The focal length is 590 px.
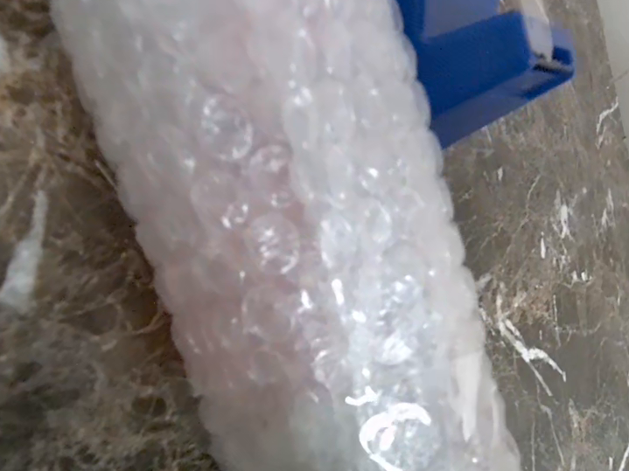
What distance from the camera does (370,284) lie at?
113mm

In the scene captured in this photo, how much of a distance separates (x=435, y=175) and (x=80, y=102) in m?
0.08

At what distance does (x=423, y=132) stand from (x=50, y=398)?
0.09 m

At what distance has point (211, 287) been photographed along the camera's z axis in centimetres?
11.4

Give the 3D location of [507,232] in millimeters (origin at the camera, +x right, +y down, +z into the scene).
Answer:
(96, 0, 292)

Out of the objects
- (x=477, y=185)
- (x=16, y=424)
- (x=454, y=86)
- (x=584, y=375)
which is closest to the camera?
(x=16, y=424)

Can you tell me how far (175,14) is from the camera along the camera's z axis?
0.11 meters

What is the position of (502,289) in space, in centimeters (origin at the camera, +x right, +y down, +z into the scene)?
(8.9, 2.5, 27.5)

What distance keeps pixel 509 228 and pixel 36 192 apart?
0.755ft

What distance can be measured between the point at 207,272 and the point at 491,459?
7.0cm

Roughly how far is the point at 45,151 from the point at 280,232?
2.03 inches

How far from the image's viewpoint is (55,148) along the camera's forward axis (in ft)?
0.41

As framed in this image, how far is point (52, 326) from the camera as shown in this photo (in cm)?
11.5

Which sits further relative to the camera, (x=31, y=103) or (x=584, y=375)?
(x=584, y=375)

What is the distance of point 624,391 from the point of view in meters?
0.39

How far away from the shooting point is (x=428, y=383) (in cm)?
11.5

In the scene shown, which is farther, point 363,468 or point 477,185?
point 477,185

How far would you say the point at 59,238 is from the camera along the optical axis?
0.12m

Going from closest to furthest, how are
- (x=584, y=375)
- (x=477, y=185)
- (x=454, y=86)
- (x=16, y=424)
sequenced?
(x=16, y=424)
(x=454, y=86)
(x=477, y=185)
(x=584, y=375)

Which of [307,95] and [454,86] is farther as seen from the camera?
[454,86]

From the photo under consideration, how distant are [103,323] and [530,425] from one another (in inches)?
8.59

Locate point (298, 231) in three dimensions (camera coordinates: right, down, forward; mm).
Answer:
(-3, 0, 110)

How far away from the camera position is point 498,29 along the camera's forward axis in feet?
0.50
